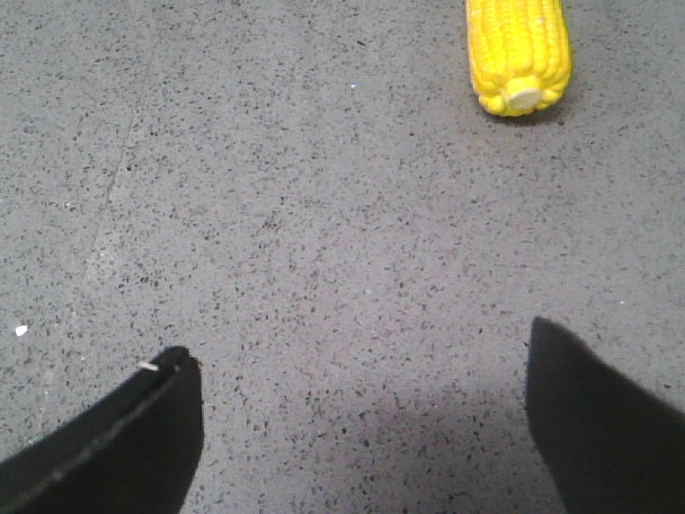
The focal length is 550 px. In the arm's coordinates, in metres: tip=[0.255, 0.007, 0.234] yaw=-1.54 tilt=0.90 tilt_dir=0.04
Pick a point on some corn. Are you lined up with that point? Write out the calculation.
Corn: pixel (519, 52)
Going straight down, the gripper lands at: (377, 472)
Offset right in the image ≈ 0.076 m
Offset up in the image ≈ 0.183 m
Image right, in the arm's axes = (cos(yaw), sin(yaw)) = (cos(-1.54), sin(-1.54)) = (0.031, -1.000)
Image up, in the arm's axes = (-sin(yaw), cos(yaw)) = (1.000, 0.031)
Move = offset right × image right + offset up × image up = 0.076 × (0.031, -1.000) + 0.183 × (1.000, 0.031) = (0.185, -0.070) m
Target = tip + move = (0.255, 0.007) + (0.185, -0.070) = (0.440, -0.063) m
Distance to move = √(0.185² + (-0.070)²) = 0.198 m
Lined up (within 0.02 m)? 0.198 ≥ 0.02, so no
